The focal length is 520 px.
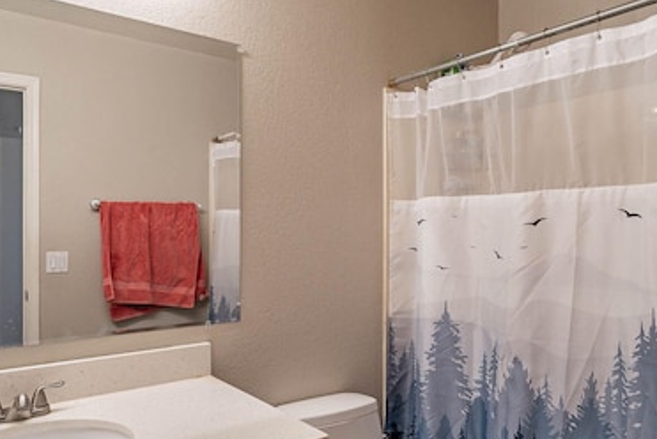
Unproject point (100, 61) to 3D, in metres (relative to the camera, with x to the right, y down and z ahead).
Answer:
(-0.63, -0.44, 1.37)

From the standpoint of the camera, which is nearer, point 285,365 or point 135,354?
point 135,354

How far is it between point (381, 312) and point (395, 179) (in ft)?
1.72

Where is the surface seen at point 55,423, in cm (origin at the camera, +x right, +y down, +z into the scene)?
(-63, 47, 112)

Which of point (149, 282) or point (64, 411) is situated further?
point (149, 282)

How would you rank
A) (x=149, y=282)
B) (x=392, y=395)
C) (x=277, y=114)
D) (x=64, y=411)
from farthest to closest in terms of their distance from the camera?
1. (x=392, y=395)
2. (x=277, y=114)
3. (x=149, y=282)
4. (x=64, y=411)

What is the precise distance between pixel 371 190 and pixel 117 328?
1081 mm

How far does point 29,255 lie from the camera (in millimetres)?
1249

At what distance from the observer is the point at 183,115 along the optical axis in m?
1.53

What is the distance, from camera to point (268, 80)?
5.68 ft

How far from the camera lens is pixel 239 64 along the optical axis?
64.9 inches

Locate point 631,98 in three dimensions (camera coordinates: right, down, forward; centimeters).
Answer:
(79, -32, 151)

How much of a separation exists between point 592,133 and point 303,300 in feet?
3.28

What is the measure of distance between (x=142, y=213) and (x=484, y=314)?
1.16m

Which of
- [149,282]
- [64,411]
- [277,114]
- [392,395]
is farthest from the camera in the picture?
[392,395]

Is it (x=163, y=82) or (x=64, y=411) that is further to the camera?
(x=163, y=82)

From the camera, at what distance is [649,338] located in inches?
58.0

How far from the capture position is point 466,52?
8.19 feet

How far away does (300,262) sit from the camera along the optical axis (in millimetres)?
1817

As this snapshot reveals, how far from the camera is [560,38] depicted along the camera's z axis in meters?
2.47

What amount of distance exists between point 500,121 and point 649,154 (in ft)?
1.41

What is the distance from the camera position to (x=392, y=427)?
6.94 ft

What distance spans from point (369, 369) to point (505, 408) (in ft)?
1.65
